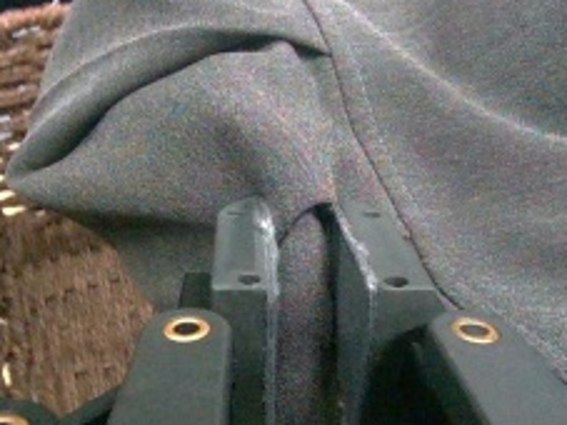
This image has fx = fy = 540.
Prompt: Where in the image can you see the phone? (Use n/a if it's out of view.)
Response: n/a

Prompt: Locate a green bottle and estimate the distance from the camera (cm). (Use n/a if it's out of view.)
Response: n/a

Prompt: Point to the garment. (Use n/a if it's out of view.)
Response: (x=520, y=191)

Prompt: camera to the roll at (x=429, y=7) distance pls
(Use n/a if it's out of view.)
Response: n/a

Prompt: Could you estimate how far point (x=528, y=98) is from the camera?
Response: The depth of point (x=528, y=98) is 12.8 cm.

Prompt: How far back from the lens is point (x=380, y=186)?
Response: The estimated depth of point (x=380, y=186) from the camera is 11.6 cm.

